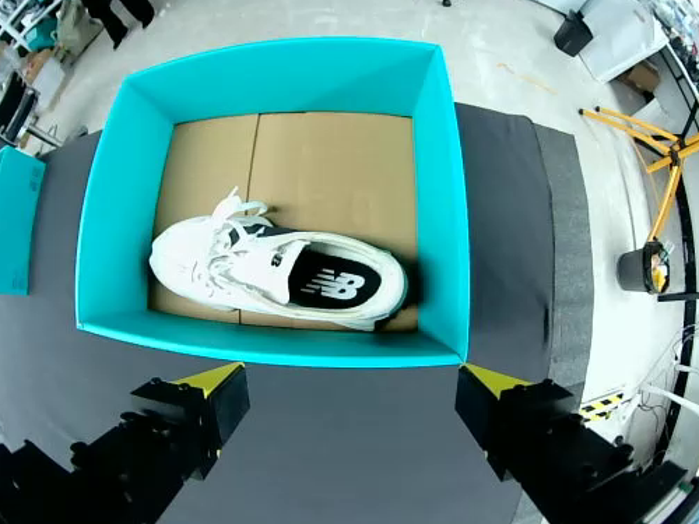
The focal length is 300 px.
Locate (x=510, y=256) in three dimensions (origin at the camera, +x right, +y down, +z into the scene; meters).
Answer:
(0.214, -0.007, 0.348)

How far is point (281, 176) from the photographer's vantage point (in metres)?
0.35

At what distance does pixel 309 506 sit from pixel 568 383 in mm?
428

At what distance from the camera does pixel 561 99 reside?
1.21 meters

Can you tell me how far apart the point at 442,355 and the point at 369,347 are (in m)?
0.06

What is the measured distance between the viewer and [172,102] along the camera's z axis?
0.30 m

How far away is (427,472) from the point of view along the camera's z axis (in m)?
0.32

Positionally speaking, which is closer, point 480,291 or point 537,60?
point 480,291

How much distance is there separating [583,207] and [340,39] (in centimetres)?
42.8

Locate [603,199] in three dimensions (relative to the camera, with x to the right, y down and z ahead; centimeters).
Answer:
(139.1, -34.6, 113.8)

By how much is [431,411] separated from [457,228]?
0.802 feet

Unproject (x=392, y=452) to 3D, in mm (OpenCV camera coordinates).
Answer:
(55, 247, 322)

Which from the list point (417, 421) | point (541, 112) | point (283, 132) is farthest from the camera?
point (541, 112)

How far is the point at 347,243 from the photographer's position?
253mm

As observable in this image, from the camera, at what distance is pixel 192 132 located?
35.5 cm

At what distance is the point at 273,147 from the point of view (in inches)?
13.91

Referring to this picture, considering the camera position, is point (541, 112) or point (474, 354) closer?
point (474, 354)

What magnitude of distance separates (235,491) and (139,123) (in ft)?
1.73

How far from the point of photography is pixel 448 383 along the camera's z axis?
1.088ft

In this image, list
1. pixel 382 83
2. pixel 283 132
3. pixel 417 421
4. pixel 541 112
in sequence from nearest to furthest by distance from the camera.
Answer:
pixel 382 83 → pixel 417 421 → pixel 283 132 → pixel 541 112

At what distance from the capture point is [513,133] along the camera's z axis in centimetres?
36.6

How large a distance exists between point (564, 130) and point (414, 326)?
161.0 centimetres

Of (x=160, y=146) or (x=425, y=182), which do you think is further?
(x=160, y=146)
